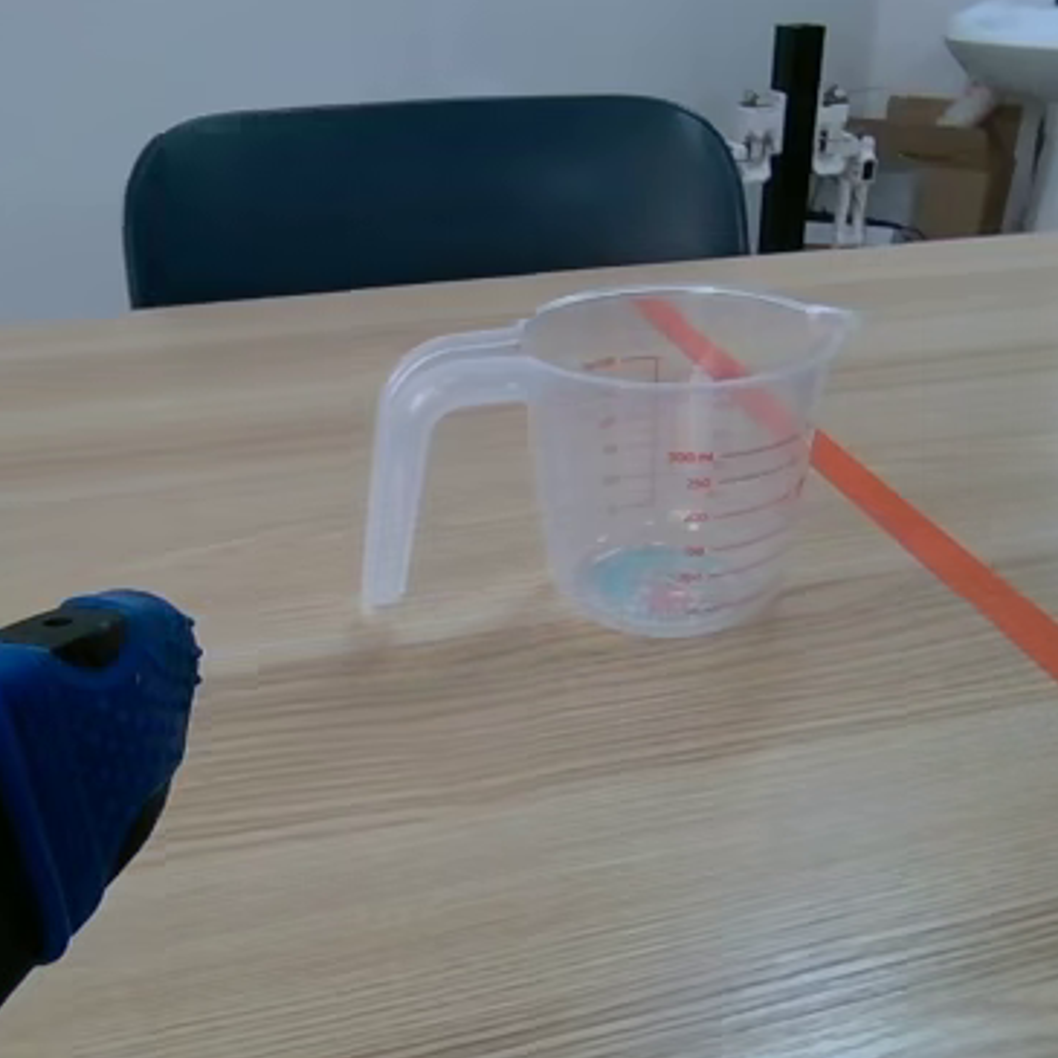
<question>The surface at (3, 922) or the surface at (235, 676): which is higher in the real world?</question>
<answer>The surface at (3, 922).</answer>
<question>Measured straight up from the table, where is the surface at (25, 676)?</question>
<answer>Around 14.1 centimeters.</answer>
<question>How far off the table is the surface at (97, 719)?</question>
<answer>Around 13.3 centimeters.</answer>
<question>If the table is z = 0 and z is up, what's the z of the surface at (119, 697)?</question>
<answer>Around 13.3 centimeters.</answer>
